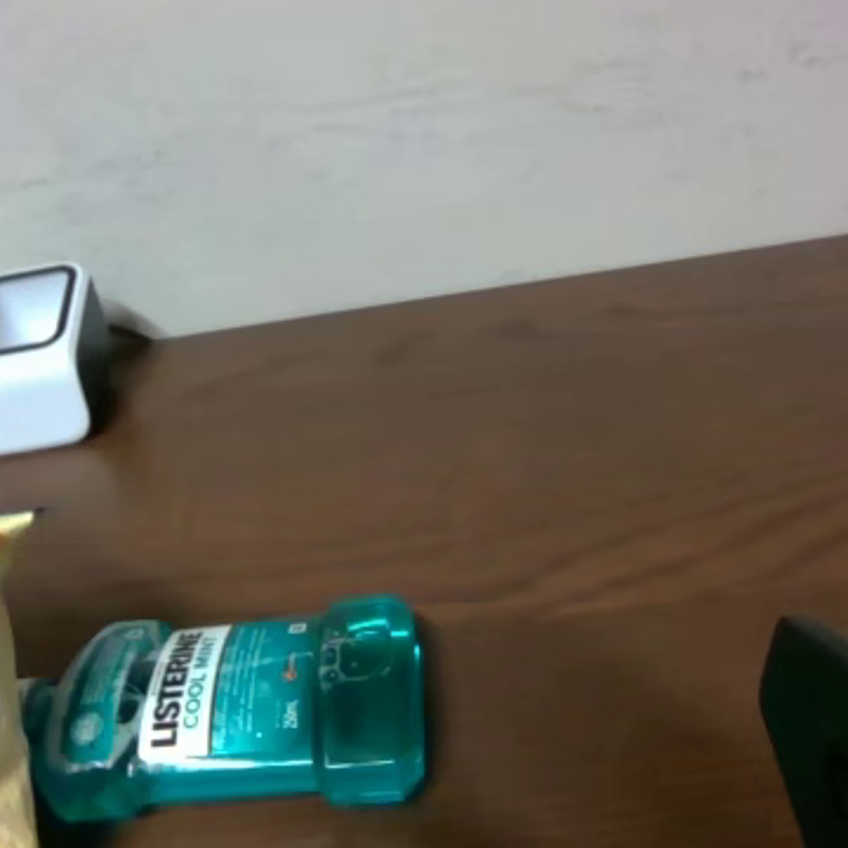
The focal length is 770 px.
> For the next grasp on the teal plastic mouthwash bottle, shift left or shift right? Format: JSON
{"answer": "left"}
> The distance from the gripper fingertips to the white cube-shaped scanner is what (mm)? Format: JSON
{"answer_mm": 433}
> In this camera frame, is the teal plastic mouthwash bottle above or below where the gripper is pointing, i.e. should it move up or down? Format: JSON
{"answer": "down"}
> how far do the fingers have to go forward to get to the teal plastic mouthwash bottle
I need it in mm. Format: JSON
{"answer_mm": 117}
